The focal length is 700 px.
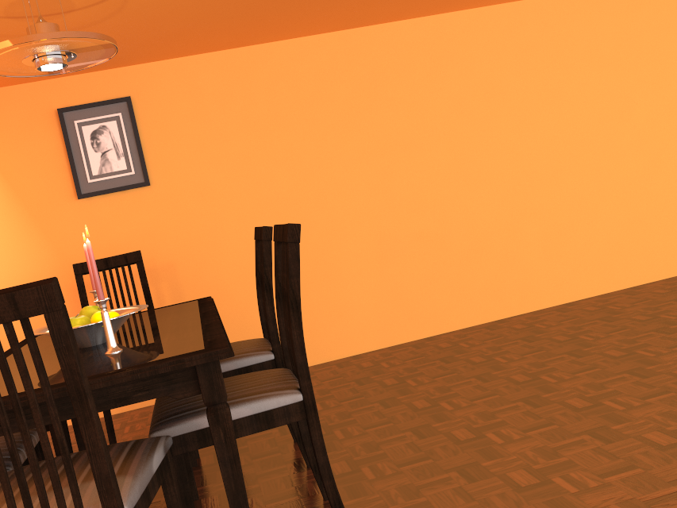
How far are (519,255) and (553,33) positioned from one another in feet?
4.12

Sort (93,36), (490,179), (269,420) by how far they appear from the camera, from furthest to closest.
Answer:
(490,179)
(93,36)
(269,420)

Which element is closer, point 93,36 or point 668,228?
point 93,36

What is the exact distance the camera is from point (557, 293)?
13.3ft

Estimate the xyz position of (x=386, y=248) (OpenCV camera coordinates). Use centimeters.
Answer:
(26, -3, 384)

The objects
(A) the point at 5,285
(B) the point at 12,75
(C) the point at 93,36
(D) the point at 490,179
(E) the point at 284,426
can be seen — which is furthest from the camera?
(D) the point at 490,179

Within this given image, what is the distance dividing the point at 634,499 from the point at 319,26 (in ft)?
8.81

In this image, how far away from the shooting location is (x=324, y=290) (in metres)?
3.77

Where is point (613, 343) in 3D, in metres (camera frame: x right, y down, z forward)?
(1.17, 0.38, 3.04)

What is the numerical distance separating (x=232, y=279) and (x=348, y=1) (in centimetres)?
148

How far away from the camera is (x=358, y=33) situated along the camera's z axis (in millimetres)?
3774

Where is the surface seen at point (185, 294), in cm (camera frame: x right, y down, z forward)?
(-79, 21, 362)

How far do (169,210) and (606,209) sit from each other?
97.0 inches

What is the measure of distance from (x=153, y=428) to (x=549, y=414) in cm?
135

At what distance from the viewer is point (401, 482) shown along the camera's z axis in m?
2.03

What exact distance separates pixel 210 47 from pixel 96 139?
73 cm

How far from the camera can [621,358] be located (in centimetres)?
281

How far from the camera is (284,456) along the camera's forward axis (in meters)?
2.44

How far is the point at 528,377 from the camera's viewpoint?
2797 mm

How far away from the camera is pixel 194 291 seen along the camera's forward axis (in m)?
3.63

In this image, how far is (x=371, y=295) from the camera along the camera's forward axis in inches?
151

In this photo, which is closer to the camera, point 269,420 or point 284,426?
point 269,420

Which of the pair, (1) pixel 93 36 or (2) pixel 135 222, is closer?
(1) pixel 93 36
